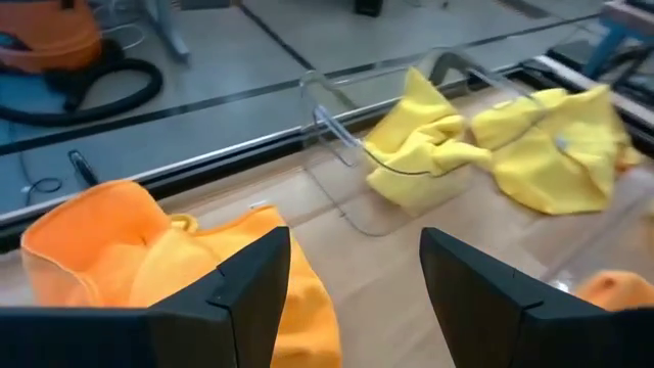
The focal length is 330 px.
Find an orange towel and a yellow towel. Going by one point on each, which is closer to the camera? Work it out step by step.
Orange towel: pixel (114, 255), depth ~ 25.0 cm
Yellow towel: pixel (412, 143), depth ~ 36.4 cm
Comparison: 25.0 < 36.4
Closer to the camera: orange towel
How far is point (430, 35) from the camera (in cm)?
295.8
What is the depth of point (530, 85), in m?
0.663
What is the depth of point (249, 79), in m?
2.051
